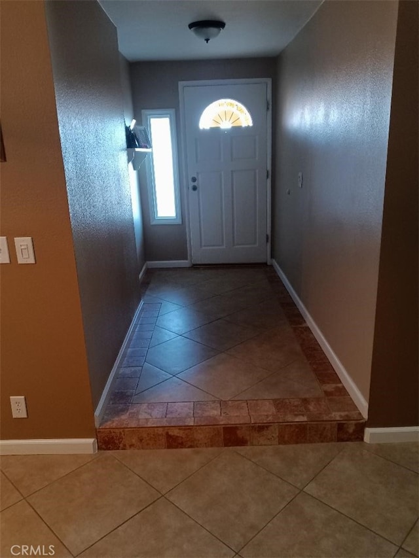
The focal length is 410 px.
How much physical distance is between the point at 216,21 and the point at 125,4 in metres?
0.73

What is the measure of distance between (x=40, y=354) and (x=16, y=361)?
0.42ft

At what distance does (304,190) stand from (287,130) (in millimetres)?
978

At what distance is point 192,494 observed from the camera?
1.87 metres

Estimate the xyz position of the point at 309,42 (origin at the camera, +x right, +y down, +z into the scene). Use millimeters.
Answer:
(747, -1756, 3057)

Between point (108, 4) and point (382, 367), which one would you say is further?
point (108, 4)

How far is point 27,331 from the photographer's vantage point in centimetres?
200

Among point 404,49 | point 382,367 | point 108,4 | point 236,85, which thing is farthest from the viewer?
point 236,85

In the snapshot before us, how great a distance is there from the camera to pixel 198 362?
2795 millimetres

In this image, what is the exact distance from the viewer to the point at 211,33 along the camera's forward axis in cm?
316

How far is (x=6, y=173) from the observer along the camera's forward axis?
1802 millimetres

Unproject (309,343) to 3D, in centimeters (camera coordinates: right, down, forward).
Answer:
(73, 47, 299)

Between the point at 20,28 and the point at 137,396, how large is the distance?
74.7 inches

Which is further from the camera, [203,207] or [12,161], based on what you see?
[203,207]

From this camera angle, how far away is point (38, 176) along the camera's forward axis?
1.81m

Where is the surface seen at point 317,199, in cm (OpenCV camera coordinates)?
(77, -57, 293)

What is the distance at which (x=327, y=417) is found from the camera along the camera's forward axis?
216 cm

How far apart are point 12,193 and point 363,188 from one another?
5.48 feet

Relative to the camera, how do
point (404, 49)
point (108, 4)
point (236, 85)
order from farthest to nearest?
1. point (236, 85)
2. point (108, 4)
3. point (404, 49)

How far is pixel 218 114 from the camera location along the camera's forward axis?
4.69 m

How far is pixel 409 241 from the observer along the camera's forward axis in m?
1.88

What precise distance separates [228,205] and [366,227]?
9.91ft

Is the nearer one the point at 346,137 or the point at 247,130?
the point at 346,137
